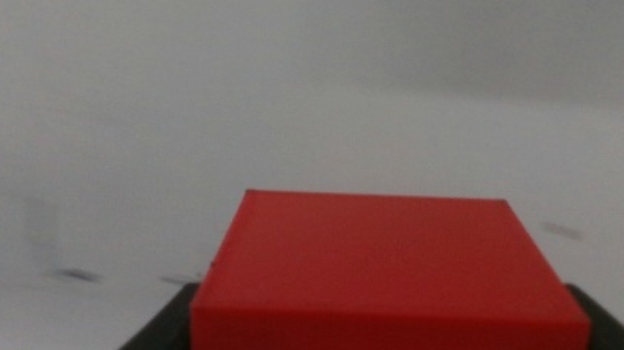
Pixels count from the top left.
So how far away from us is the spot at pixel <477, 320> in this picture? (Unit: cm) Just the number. 8.7
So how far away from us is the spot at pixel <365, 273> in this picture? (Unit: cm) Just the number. 9.7
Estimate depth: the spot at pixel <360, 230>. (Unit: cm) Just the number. 11.6
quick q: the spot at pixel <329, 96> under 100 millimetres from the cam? no
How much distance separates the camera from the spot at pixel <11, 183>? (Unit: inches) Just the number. 8.1
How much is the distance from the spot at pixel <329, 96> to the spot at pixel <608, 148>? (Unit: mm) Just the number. 81
